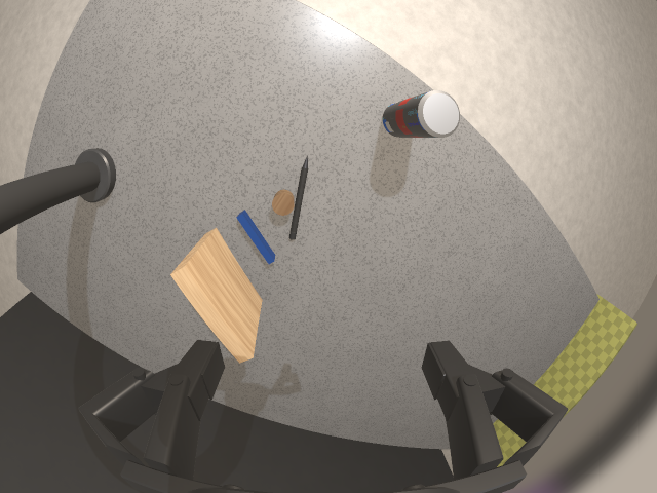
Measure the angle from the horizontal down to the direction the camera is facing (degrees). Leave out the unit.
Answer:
68
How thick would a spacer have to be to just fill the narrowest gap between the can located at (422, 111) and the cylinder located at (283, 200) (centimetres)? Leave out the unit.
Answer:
16.8
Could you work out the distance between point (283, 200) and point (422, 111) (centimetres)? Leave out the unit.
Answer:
21.2
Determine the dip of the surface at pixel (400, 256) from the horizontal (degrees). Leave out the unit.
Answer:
0
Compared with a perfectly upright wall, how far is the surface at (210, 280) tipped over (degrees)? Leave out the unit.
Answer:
0
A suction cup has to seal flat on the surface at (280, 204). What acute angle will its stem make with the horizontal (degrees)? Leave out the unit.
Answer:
90
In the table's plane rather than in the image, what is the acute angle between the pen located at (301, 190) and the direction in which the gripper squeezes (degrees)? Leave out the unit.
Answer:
79
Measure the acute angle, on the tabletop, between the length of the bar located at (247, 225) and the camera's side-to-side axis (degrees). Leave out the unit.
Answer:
61
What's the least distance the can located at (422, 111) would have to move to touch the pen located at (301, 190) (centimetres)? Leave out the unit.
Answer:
12.0
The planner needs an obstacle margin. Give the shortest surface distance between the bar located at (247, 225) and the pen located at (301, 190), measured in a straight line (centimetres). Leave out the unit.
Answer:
3.4
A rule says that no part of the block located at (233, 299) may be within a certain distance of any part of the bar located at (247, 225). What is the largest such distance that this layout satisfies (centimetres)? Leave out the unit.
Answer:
4.4
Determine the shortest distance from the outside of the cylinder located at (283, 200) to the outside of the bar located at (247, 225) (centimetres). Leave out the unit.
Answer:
4.3
